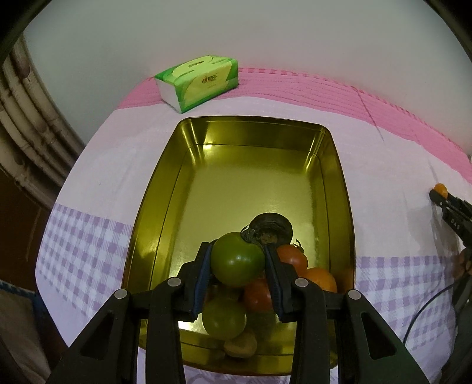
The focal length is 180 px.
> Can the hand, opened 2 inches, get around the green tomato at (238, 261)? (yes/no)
yes
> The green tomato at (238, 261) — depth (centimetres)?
10.0 centimetres
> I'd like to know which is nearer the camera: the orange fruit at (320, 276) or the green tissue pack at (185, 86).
the orange fruit
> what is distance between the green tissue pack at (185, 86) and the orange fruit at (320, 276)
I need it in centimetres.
30.4 centimetres
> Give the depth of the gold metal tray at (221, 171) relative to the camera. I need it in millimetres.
210 millimetres
